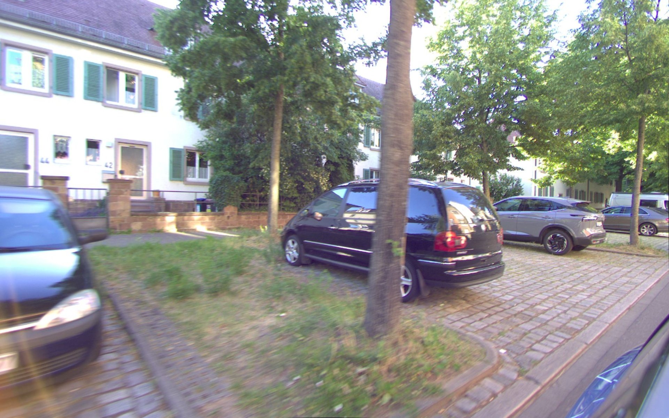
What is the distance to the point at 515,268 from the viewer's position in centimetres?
753

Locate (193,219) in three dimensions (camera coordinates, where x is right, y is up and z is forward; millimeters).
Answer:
(-4484, -466, 11384)

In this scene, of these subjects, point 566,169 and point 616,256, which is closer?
point 616,256

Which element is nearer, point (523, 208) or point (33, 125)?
point (523, 208)

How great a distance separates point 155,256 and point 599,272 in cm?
903

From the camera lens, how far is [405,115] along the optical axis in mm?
2941

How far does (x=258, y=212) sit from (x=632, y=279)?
10603 millimetres

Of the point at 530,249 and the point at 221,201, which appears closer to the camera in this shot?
the point at 530,249

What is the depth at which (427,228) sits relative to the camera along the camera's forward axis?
4619 mm

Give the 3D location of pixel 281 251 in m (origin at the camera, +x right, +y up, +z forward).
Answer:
(-1.09, -1.01, 7.74)

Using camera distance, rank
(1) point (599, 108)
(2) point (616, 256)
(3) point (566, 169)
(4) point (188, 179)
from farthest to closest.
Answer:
(3) point (566, 169)
(4) point (188, 179)
(1) point (599, 108)
(2) point (616, 256)

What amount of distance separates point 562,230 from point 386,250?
7218 millimetres

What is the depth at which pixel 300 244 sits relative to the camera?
700 cm

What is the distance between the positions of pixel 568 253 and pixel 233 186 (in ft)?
34.3

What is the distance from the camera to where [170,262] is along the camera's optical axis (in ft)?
20.0

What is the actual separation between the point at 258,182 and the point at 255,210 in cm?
99

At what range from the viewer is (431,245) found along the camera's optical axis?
4530mm

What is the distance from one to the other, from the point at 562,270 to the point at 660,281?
5.41 ft

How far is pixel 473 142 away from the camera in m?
16.2

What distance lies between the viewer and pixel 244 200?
42.9ft

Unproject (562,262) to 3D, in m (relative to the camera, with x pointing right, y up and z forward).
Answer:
(5.64, -1.33, 8.39)

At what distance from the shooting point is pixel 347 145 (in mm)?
13989

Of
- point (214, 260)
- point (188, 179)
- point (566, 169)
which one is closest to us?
point (214, 260)
